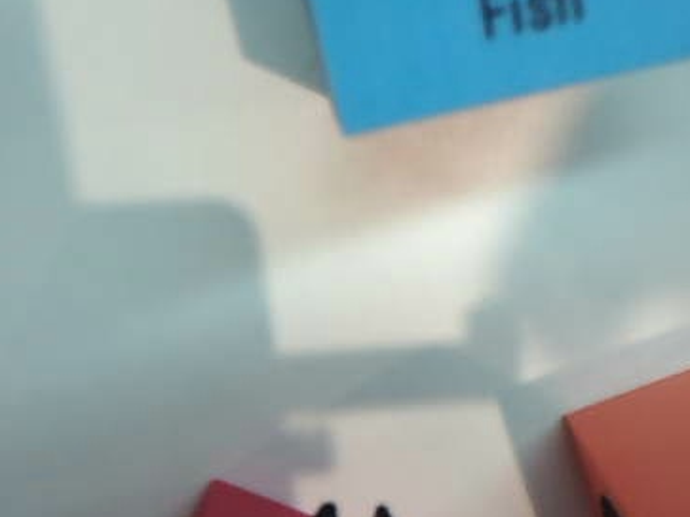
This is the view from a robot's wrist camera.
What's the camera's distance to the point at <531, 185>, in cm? Approximately 15 cm
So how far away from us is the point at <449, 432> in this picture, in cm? Approximately 16 cm
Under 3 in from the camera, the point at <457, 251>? No
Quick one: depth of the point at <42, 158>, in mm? Approximately 148 mm
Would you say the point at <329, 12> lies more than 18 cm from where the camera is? No
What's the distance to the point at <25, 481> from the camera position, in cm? Approximately 16 cm
